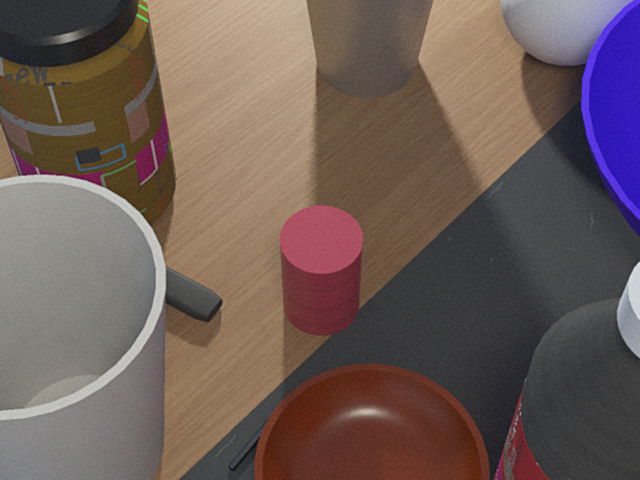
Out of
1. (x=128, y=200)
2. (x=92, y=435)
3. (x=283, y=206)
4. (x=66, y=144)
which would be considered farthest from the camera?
(x=283, y=206)

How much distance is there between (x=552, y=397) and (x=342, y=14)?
0.24 meters

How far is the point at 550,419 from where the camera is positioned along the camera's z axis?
31.7 cm

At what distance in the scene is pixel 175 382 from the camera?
0.46 m

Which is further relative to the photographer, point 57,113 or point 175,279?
point 175,279

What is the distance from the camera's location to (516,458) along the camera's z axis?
1.148 ft

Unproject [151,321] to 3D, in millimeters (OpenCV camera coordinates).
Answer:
(-52, 25, 347)

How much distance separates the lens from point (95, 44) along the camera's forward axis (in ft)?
1.34

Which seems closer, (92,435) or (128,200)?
(92,435)

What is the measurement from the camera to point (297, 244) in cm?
44.4

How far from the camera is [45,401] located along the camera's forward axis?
45.4 centimetres

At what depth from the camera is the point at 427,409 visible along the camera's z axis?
1.455 ft

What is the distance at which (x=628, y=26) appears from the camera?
0.50 meters

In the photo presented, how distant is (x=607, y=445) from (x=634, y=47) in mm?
260

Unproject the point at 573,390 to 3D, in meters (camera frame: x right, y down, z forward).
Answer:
(0.070, 0.041, 0.310)

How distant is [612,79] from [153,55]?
20.4cm

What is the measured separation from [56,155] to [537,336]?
21.1 cm

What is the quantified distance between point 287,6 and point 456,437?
0.856 feet

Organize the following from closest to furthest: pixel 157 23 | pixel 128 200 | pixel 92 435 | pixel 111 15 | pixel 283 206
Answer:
pixel 92 435
pixel 111 15
pixel 128 200
pixel 283 206
pixel 157 23

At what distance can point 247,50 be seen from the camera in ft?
1.88

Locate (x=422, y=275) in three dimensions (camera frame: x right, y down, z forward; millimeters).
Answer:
(45, 15, 492)

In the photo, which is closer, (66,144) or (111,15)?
(111,15)

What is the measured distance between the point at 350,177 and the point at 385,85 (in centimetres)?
5.3
